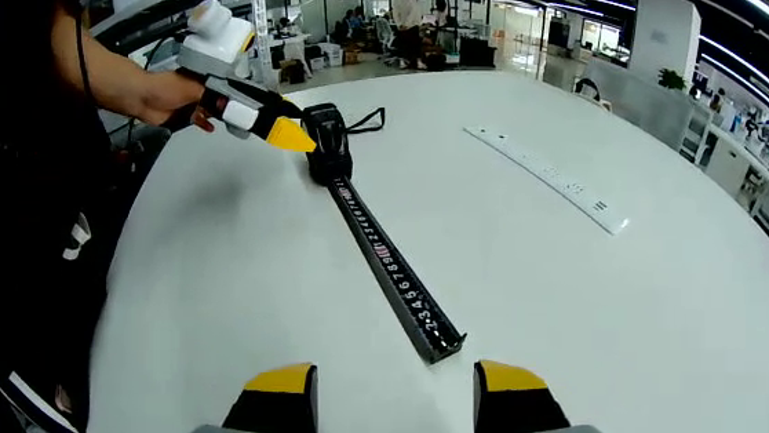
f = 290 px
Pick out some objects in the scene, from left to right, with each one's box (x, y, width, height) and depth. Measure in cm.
white plastic storage bin: [318, 43, 25, 25]; 423.6 cm
white power strip: [464, 127, 164, 109]; 30.2 cm

